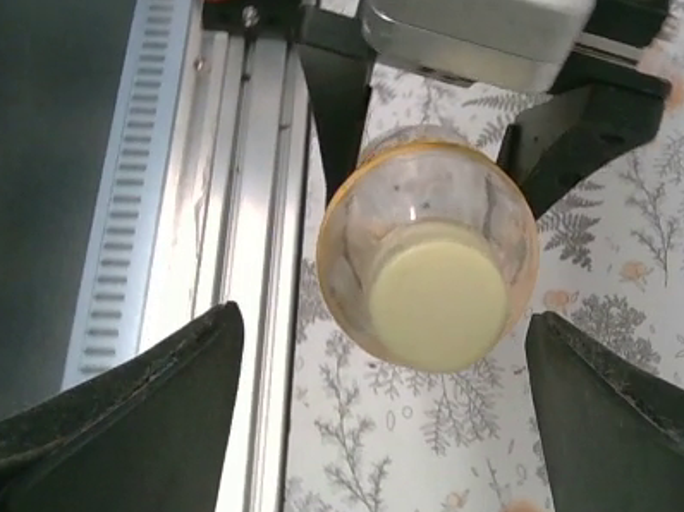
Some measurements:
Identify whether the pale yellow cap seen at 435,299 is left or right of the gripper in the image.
Aligning the TCP with the pale yellow cap seen at 435,299 requires a shift to the right.
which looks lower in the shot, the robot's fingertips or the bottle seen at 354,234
In the shot, the robot's fingertips appear lower than the bottle seen at 354,234.
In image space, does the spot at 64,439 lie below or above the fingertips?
In the picture, the spot at 64,439 is below the fingertips.
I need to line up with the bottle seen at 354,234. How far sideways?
The lateral move that lines the hand up with the bottle seen at 354,234 is 0.3 inches to the left.
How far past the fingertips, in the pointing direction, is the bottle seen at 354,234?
The axial distance from the jaws to the bottle seen at 354,234 is 1.3 inches.
